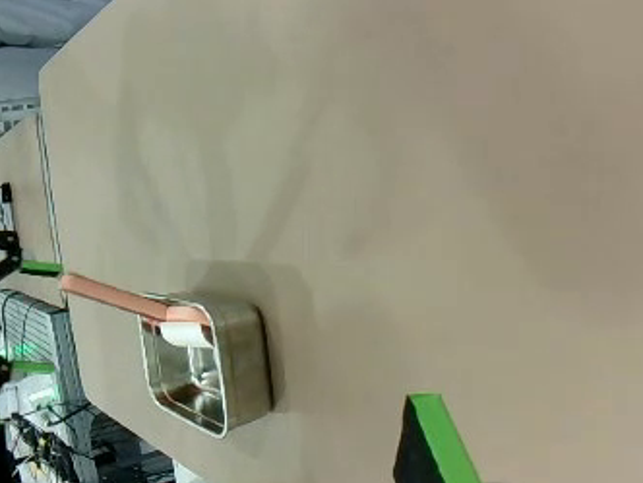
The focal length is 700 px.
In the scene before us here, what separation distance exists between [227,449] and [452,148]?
17.74 inches

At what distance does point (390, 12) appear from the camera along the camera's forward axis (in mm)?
445

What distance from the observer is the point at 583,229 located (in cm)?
35.6

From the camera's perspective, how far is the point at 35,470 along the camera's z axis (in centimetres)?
237.0

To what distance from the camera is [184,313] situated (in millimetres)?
622

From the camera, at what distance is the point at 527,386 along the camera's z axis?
39.9 cm

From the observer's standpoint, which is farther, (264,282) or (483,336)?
(264,282)

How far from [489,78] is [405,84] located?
69mm

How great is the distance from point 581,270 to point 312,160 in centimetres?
24.4

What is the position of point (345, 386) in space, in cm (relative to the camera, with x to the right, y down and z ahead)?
(2.1, 11.3, 54.6)

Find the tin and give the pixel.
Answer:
[206,365]

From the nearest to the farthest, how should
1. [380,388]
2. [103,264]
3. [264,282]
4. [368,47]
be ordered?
[368,47]
[380,388]
[264,282]
[103,264]

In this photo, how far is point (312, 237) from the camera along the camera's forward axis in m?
0.554

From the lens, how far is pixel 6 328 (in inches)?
105.05

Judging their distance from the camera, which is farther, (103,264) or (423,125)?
(103,264)

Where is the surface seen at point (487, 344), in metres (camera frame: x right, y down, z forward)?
(0.102, 0.062, 0.421)

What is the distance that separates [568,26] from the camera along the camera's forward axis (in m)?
0.342

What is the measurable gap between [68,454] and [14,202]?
102.0cm
